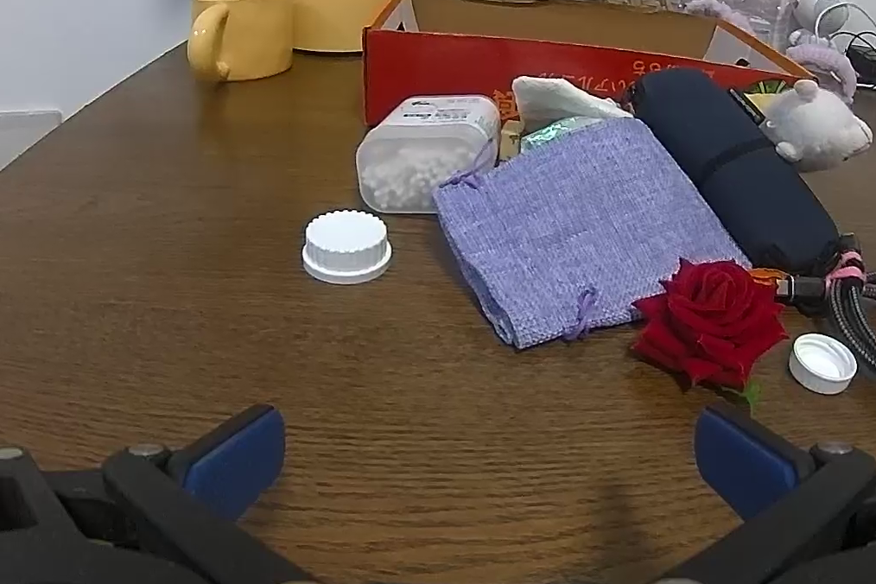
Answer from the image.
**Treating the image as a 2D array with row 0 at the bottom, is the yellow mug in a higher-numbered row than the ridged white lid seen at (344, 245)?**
Yes.

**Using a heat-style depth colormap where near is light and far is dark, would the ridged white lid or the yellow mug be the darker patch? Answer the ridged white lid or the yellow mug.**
The yellow mug.

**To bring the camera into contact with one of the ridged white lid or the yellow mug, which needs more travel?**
The yellow mug.

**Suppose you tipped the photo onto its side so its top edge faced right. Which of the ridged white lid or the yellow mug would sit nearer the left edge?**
The ridged white lid.

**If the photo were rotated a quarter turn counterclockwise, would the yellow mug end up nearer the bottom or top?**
Bottom.

